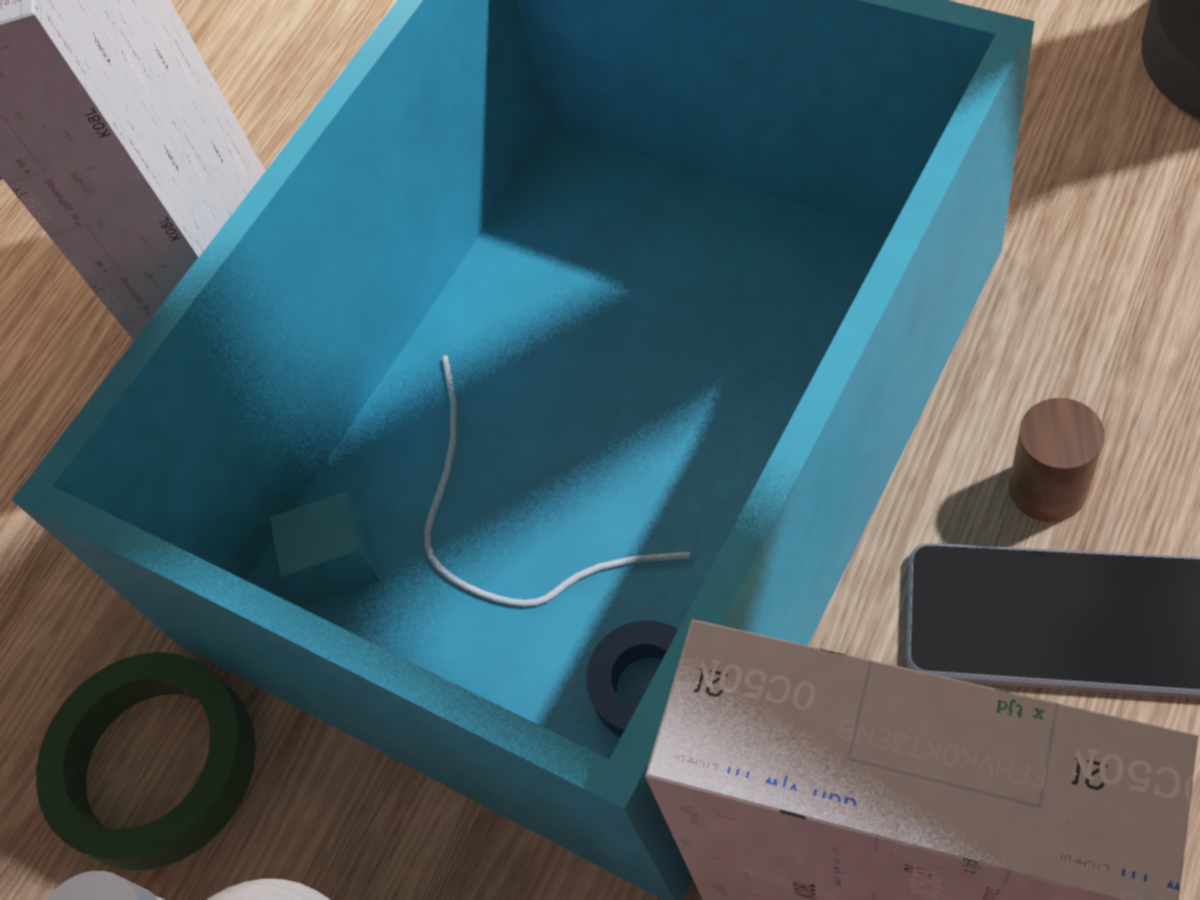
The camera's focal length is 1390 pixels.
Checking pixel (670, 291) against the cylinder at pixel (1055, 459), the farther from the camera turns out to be pixel (670, 291).
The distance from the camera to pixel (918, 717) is 43.6 cm.
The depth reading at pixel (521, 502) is 74.3 cm.
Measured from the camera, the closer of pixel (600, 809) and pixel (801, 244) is pixel (600, 809).
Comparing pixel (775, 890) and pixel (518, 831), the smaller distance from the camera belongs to pixel (775, 890).
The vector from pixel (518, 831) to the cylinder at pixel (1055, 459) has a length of 30.7 cm.
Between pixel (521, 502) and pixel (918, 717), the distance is 34.3 cm.
